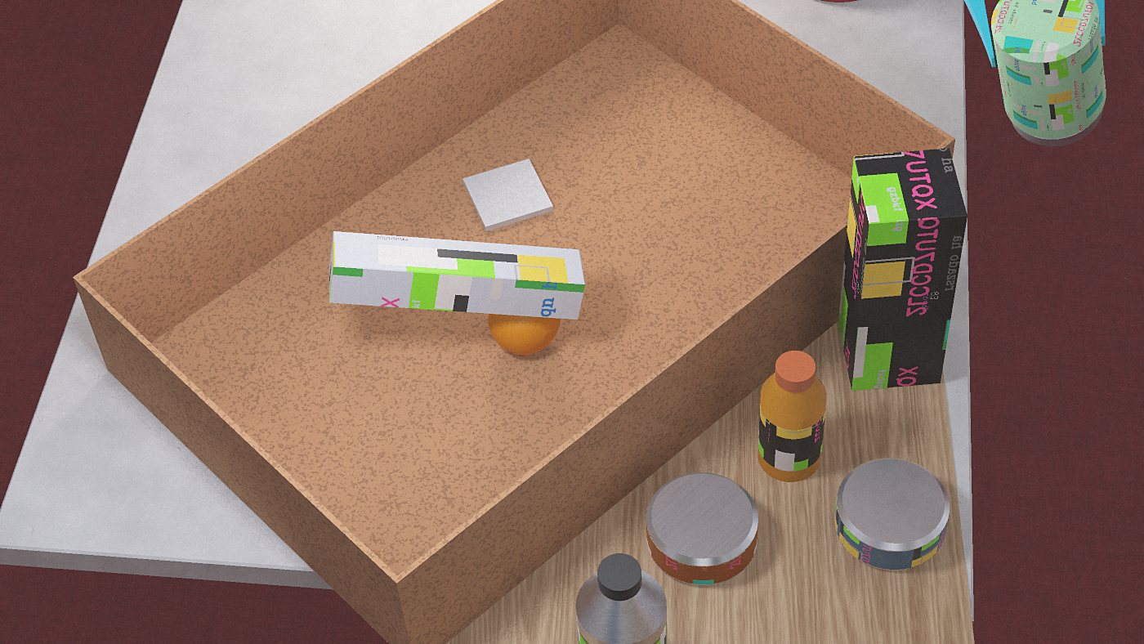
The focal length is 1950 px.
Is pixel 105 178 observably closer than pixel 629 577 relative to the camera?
No

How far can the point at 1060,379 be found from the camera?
7.758ft

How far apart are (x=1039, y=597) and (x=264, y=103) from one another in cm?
101.6

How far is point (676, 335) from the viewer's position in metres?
1.633

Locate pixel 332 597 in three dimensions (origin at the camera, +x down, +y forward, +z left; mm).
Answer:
(312, 2218, 272)

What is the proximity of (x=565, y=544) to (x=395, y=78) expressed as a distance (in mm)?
448

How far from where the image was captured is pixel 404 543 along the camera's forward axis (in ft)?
4.967

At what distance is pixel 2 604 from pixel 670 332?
996 mm

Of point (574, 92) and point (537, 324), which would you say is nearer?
point (537, 324)

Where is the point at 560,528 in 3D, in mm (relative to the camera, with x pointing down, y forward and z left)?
(157, 1486, 9)

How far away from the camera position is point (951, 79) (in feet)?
5.959

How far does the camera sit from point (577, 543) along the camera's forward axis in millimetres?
1511

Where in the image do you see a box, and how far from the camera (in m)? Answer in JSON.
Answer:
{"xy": [900, 267], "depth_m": 1.475}

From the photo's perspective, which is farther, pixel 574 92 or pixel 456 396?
pixel 574 92

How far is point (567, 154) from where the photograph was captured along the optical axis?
177.2cm

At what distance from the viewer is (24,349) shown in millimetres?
2471

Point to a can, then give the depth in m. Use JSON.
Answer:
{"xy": [891, 513], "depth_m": 1.473}

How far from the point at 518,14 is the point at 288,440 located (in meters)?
0.451

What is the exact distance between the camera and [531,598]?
1481mm
